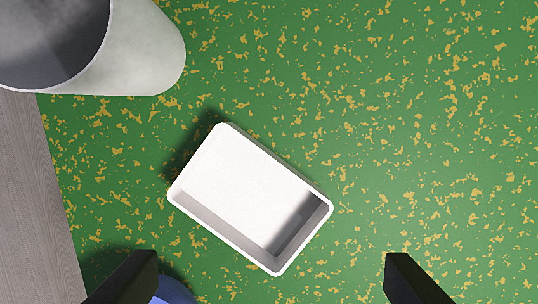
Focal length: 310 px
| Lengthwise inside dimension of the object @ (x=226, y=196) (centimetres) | 17 |
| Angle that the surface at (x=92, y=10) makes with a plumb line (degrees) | 3 |
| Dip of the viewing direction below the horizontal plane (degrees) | 83 |
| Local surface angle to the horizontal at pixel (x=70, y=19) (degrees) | 87 |
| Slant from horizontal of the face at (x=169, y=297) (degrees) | 88 |
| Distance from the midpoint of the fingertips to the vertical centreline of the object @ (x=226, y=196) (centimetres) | 6 |
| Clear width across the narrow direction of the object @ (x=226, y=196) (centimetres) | 11 |
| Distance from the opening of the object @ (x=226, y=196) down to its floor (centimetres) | 4 |
